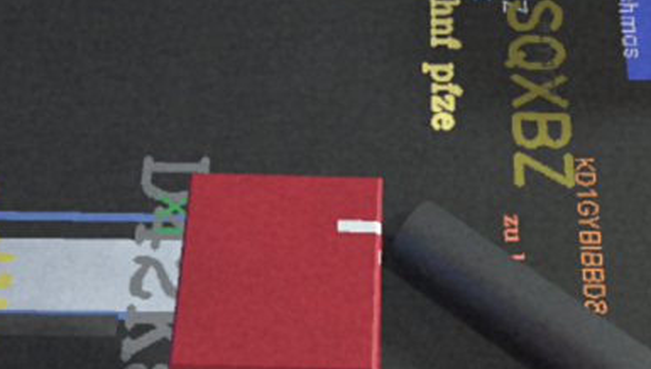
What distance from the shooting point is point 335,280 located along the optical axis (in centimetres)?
25.8

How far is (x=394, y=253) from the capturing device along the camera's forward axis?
48.1 centimetres

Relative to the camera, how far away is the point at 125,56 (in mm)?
551

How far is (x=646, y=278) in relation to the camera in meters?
0.490

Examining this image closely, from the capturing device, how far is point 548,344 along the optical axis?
45.3cm
